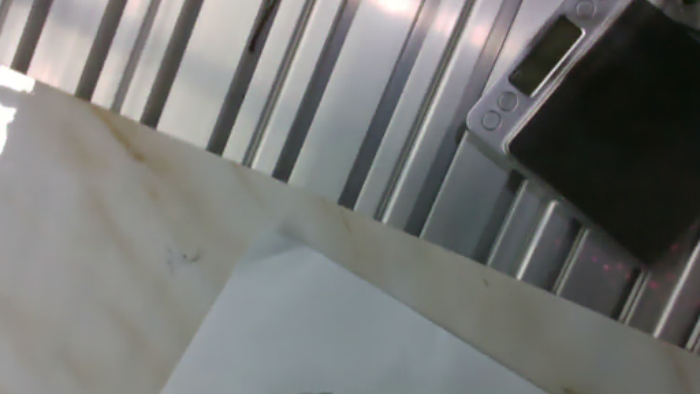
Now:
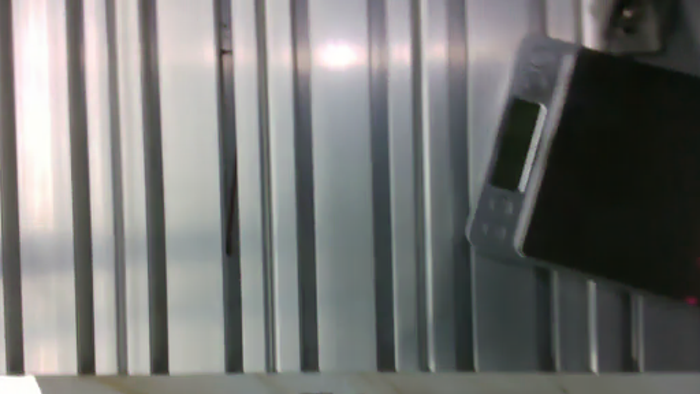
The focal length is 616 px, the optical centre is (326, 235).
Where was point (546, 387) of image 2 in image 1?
[473, 274]
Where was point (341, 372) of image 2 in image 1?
[307, 193]
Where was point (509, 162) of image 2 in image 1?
[532, 66]
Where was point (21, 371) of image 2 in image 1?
[24, 71]
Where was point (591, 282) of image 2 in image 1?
[553, 202]
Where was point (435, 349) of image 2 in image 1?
[393, 207]
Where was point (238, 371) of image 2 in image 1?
[217, 153]
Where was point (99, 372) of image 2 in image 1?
[94, 102]
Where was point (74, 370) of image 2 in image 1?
[72, 91]
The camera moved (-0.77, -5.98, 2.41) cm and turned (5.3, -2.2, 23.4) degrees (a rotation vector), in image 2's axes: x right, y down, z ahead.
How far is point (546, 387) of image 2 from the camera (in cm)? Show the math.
Same point in image 1: (473, 274)
Lens distortion: small
Without the rotation = (473, 274) rotated by (-5.3, 2.2, -23.4) degrees = (514, 263)
Parallax in y = 263 − 387 = -124 px
Pixels from centre = 263 − 235 = 28 px
Depth = (focal length × move down − pixels from centre × move ahead) / parallax = (616 × (-5.98) − 28 × 2.41) / (-124) = (-3683.68 − 67.48) / (-124) = -3751.16 / (-124) = 30.3 cm
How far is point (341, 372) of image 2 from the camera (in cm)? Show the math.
Same point in image 1: (307, 193)
Lens distortion: small
Without the rotation = (307, 193) rotated by (-5.3, 2.2, -23.4) degrees = (326, 255)
Parallax in y = 255 − 372 = -117 px
Pixels from centre = 255 − 235 = 20 px
Depth = (focal length × move down − pixels from centre × move ahead) / parallax = (616 × (-5.98) − 20 × 2.41) / (-117) = (-3683.68 − 48.2) / (-117) = -3731.88 / (-117) = 31.9 cm
